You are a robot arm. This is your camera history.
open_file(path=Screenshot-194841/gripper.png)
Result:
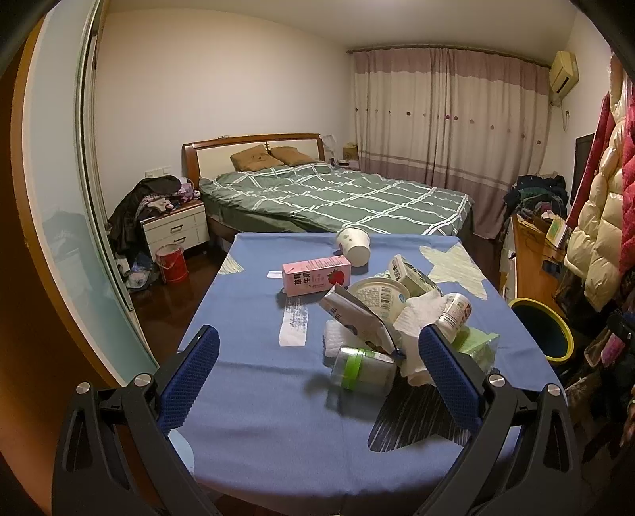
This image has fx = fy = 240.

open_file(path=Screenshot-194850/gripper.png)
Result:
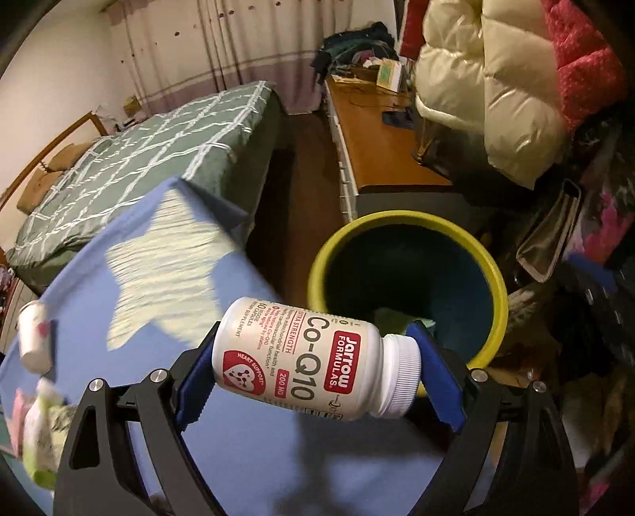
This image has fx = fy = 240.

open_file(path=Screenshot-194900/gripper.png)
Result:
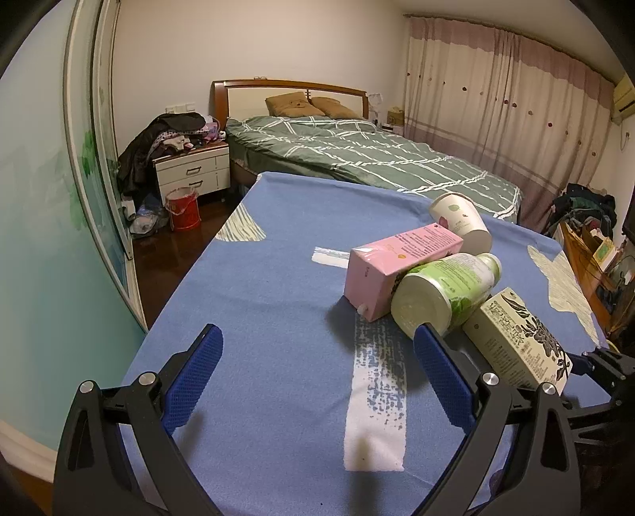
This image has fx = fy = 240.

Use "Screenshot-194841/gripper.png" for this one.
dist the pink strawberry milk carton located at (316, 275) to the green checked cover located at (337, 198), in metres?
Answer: 1.391 m.
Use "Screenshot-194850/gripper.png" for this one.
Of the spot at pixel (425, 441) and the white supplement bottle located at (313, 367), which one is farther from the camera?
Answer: The spot at pixel (425, 441).
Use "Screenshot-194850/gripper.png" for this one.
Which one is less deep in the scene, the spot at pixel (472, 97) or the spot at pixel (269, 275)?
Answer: The spot at pixel (472, 97).
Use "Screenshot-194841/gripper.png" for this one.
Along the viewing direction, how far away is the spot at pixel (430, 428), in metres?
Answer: 0.216 m.
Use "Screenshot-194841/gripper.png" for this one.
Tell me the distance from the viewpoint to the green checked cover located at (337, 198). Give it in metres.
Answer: 1.736 m.
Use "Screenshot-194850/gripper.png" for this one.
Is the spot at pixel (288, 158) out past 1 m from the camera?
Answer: Yes.
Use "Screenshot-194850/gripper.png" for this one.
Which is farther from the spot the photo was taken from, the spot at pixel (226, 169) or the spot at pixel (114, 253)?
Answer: The spot at pixel (226, 169).
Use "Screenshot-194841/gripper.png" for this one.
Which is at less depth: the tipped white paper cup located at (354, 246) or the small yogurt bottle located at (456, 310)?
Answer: The small yogurt bottle.
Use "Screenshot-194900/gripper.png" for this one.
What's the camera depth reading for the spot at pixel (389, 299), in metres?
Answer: 0.183 m.
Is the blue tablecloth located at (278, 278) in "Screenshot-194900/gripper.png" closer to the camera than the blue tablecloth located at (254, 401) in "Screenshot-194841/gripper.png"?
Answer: Yes.
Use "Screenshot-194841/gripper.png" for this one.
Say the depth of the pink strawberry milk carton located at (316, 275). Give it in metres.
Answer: 0.443 m.
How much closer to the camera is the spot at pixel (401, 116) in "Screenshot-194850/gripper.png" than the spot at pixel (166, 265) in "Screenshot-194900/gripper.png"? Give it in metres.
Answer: 0.497 m.
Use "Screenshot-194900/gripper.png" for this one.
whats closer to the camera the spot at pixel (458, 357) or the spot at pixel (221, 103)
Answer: The spot at pixel (458, 357).
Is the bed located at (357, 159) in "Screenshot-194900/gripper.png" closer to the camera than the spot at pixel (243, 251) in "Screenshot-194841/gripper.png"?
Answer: No.
